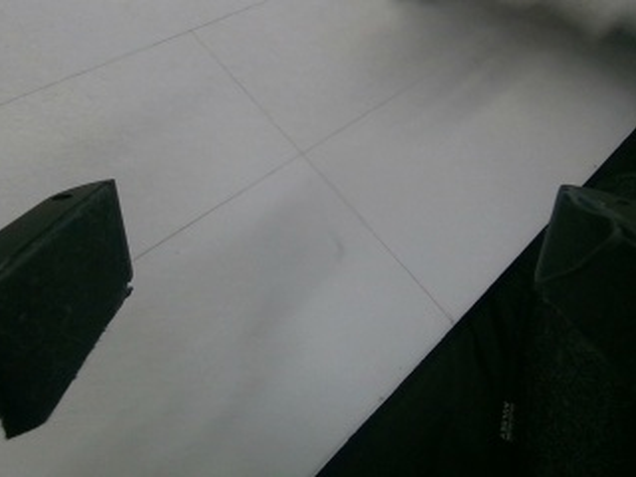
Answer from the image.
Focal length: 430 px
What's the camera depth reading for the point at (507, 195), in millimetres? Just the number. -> 237
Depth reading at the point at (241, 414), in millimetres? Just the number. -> 158
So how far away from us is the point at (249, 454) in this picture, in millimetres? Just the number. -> 153
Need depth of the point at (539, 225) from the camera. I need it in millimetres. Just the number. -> 235
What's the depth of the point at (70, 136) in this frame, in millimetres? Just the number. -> 184
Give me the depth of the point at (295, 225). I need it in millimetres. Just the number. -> 195
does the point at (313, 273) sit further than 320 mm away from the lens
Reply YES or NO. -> NO
